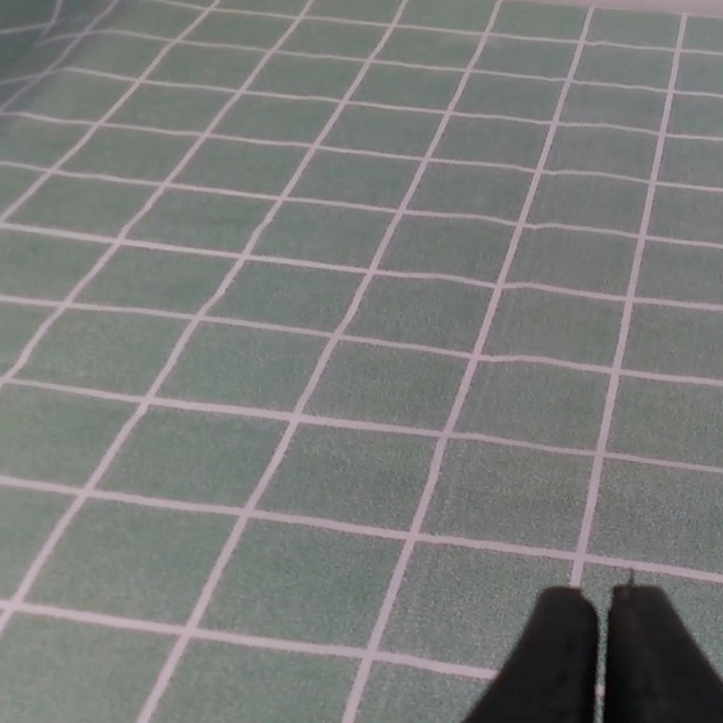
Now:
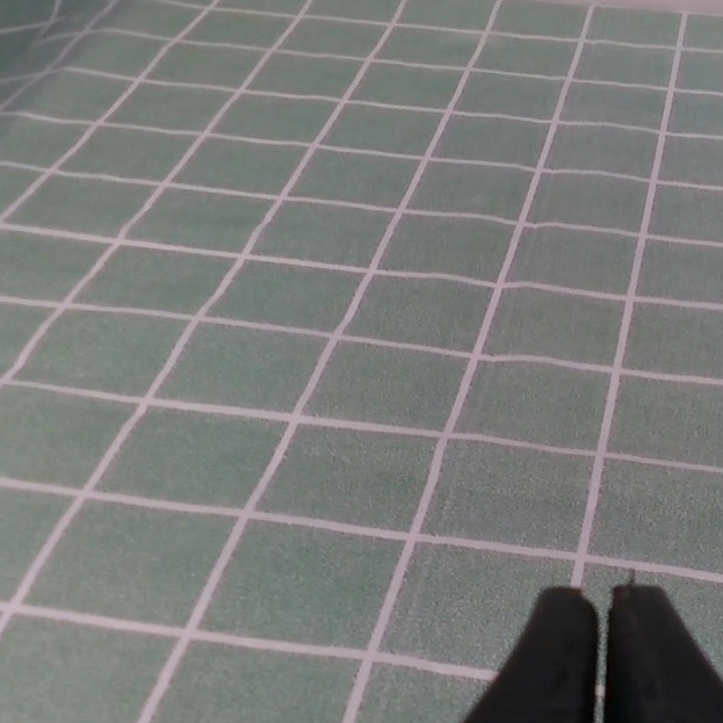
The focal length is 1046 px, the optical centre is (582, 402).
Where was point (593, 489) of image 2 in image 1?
[592, 488]
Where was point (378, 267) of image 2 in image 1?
[379, 267]
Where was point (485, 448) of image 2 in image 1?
[485, 448]
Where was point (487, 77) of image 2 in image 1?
[488, 78]
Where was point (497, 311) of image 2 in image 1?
[497, 312]
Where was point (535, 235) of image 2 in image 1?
[535, 235]
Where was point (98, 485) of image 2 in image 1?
[99, 484]
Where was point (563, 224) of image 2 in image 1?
[562, 225]
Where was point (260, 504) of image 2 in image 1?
[261, 503]
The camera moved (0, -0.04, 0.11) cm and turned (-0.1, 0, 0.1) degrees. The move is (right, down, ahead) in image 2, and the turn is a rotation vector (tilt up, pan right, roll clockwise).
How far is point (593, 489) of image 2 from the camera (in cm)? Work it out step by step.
In image 1: (592, 488)
Lens distortion: small
Corrected for the turn = (592, 488) rotated by (0.1, 0, -0.1) degrees = (592, 486)
Disparity in y = 486 - 489 = -3 px, too small to triangulate
Depth by eye ≈ 30.6 cm
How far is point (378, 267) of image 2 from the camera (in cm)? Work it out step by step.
In image 1: (379, 267)
Lens distortion: small
Corrected for the turn = (379, 267) rotated by (0.1, 0, -0.1) degrees = (379, 265)
Disparity in y = 265 - 267 = -2 px, too small to triangulate
Depth by eye ≈ 37.6 cm
